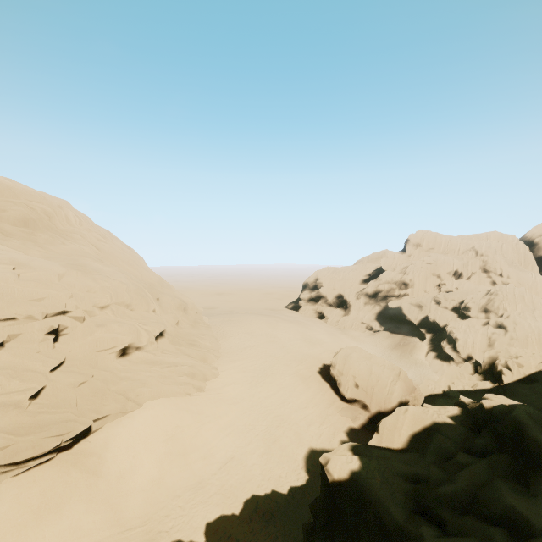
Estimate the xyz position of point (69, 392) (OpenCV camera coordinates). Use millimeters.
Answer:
(-12694, 7637, 17031)

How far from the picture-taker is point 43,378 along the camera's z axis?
16219 millimetres

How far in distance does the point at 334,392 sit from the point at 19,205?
36653 millimetres

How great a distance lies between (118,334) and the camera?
21.5 meters

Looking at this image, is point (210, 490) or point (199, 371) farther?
point (199, 371)

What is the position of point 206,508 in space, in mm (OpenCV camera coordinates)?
(-4068, 14915, 17016)

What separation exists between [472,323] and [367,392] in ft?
92.3

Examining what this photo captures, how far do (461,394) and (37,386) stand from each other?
1075 inches

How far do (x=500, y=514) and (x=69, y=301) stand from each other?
23.3 m

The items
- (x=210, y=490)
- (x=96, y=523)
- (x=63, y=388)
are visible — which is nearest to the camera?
(x=96, y=523)

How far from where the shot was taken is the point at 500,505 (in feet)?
20.4

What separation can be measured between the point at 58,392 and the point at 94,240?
58.7ft

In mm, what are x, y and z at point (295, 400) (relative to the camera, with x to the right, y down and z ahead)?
(2559, 13694, 28734)

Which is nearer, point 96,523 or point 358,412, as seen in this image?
point 96,523

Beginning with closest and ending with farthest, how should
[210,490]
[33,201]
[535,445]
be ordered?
[535,445], [210,490], [33,201]

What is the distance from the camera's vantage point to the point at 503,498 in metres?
6.31

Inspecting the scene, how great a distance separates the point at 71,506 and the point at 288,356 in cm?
2693

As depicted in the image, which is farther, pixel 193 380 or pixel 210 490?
pixel 193 380

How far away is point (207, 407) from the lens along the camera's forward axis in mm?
24438

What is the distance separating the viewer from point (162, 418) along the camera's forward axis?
20.8 m

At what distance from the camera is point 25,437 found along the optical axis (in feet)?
45.2

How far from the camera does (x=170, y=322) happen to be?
32156mm

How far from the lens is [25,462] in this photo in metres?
13.7
